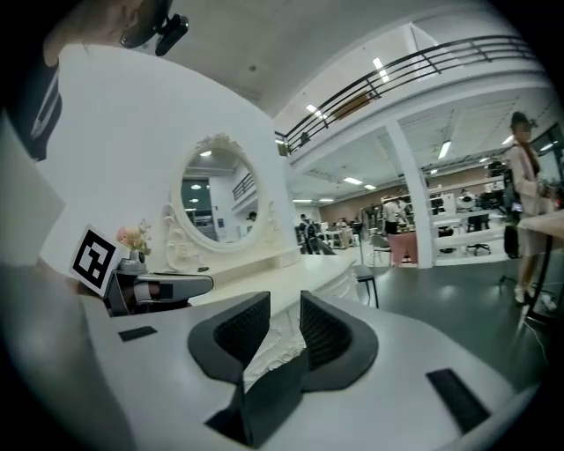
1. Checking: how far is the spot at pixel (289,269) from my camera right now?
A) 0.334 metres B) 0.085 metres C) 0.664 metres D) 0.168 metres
C)
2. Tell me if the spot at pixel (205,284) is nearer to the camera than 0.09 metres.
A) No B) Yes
A)
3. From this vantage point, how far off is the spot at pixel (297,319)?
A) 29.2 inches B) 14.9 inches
B)
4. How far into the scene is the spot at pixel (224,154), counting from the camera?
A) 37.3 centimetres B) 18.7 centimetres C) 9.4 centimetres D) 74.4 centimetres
D)
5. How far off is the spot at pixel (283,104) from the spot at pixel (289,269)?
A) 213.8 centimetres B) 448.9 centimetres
B)
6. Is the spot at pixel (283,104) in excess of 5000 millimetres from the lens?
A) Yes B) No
B)
